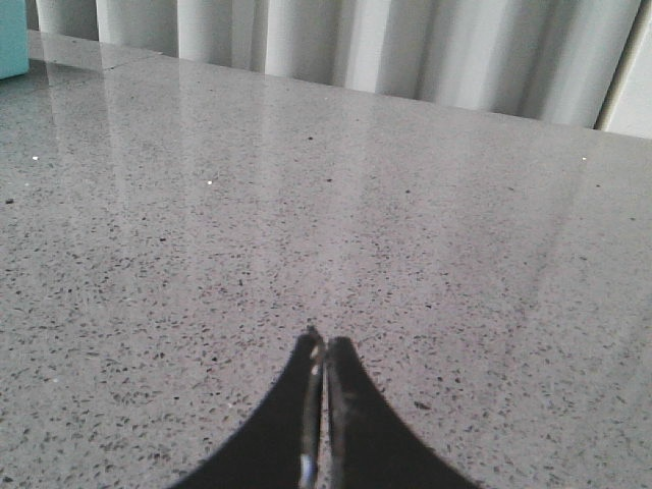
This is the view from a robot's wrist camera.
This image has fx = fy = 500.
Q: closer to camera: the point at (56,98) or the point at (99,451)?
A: The point at (99,451)
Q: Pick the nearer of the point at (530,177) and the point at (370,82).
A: The point at (530,177)
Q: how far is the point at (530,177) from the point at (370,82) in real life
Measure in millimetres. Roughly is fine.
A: 271 millimetres
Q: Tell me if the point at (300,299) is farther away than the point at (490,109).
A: Nope
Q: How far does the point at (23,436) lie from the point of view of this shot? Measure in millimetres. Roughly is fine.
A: 165 millimetres
